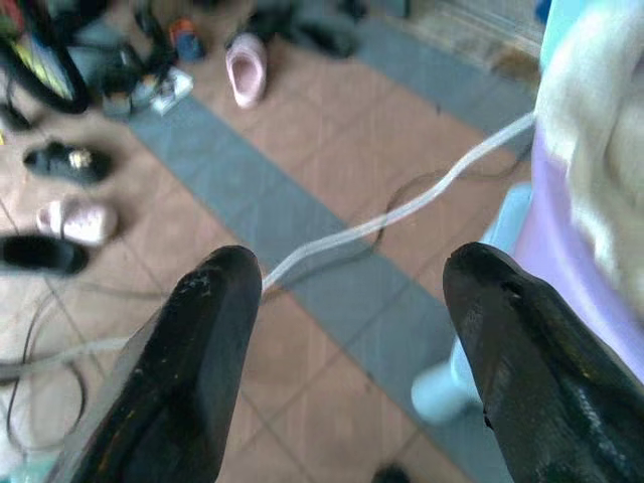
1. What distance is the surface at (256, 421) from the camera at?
72.6 centimetres
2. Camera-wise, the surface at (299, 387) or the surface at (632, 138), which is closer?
the surface at (632, 138)
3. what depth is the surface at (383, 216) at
85.1 centimetres
